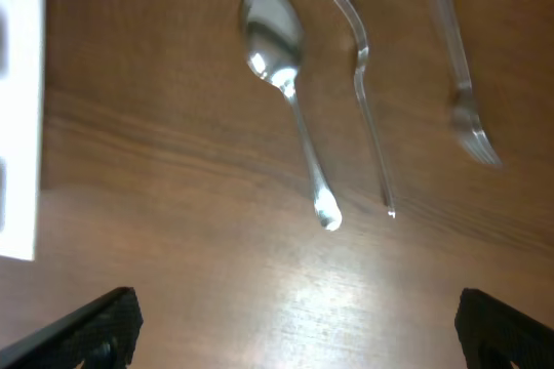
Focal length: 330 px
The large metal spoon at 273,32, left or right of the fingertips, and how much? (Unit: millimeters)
Left 16 mm.
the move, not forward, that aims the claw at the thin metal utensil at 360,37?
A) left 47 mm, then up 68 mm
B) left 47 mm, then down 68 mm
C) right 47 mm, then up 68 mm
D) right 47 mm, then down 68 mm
C
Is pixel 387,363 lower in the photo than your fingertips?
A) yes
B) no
A
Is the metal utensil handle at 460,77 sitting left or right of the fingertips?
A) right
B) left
A
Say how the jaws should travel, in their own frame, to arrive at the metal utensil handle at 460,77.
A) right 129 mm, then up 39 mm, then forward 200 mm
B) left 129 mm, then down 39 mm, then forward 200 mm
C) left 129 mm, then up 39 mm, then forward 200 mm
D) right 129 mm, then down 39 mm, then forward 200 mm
A
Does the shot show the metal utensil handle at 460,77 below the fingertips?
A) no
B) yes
A
